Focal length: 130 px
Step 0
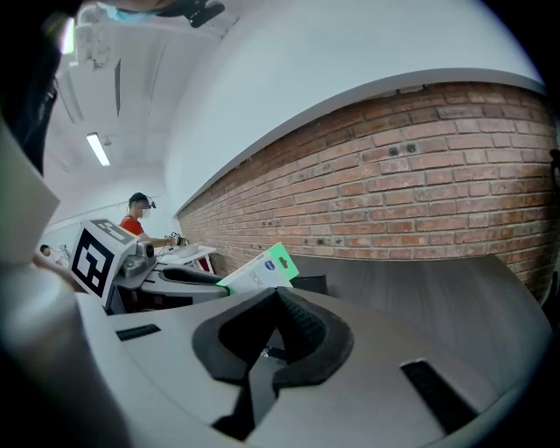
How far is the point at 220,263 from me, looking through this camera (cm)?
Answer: around 166.8 centimeters
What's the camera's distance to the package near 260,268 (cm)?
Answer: around 17.4 centimeters
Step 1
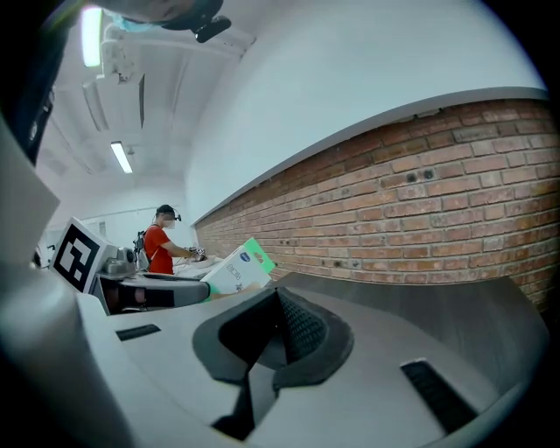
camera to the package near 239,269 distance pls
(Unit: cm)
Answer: around 18.5 centimeters
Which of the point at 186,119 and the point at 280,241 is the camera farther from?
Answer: the point at 186,119
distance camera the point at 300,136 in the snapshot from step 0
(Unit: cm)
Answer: around 59.7 centimeters
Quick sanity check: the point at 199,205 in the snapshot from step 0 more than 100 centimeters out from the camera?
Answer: yes
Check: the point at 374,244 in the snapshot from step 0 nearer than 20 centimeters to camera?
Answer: no
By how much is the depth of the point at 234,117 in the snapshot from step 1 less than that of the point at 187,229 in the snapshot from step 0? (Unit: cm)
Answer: 165.4 centimeters
